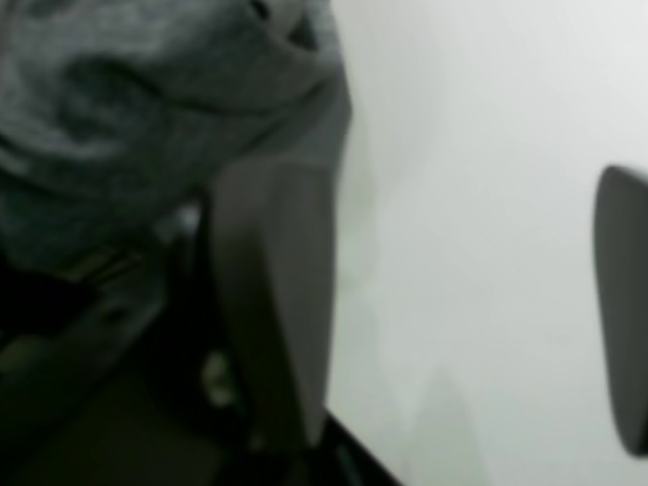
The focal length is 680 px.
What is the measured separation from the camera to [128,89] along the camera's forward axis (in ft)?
0.735

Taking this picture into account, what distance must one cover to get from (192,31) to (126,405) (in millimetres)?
154

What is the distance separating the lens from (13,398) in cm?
7.3

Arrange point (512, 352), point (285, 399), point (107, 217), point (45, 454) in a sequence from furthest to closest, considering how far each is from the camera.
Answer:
point (107, 217) > point (512, 352) > point (285, 399) > point (45, 454)

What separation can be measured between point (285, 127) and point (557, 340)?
146 millimetres

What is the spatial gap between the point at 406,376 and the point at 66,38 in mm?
144

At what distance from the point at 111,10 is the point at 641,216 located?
0.604ft

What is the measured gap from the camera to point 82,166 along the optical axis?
9.30 inches

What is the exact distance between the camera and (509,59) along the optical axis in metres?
0.232

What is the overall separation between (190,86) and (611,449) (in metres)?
0.161

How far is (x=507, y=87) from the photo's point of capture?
228mm

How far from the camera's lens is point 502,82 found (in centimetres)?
22.9

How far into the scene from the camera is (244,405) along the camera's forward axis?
0.092m

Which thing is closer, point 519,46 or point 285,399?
point 285,399

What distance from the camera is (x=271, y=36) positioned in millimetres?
214

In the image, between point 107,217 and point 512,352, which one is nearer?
point 512,352

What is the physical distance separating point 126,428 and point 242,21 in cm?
15.5

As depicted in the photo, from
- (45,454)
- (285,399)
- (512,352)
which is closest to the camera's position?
(45,454)

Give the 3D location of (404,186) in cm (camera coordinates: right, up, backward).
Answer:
(2.9, 2.0, -23.8)

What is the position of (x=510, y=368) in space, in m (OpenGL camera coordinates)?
(0.054, -0.036, -0.190)

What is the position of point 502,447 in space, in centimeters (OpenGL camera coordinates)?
(5.0, -5.7, -18.3)

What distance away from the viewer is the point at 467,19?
25.0 centimetres

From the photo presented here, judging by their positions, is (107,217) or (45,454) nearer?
(45,454)
